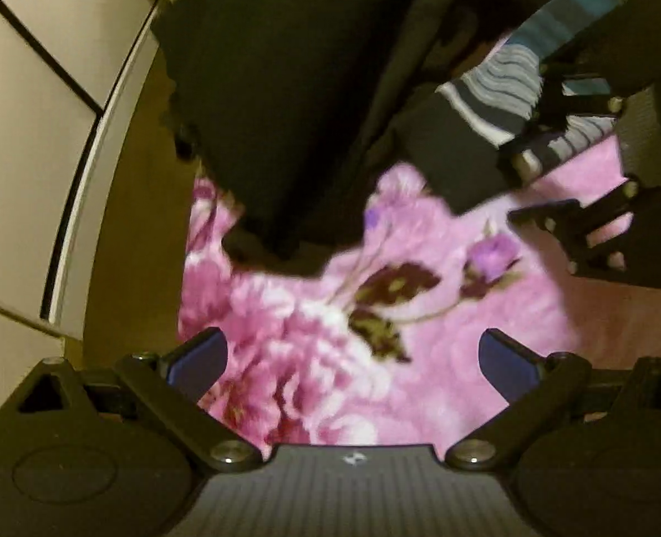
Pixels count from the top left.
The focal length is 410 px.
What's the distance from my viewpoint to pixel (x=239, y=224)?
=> 29.4 centimetres
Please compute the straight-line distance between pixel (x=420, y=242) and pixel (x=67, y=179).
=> 158.6 centimetres
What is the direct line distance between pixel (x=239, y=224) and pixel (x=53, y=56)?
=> 165.5 centimetres
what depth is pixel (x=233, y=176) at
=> 28.3 centimetres
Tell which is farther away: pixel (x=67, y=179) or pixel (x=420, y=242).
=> pixel (x=67, y=179)
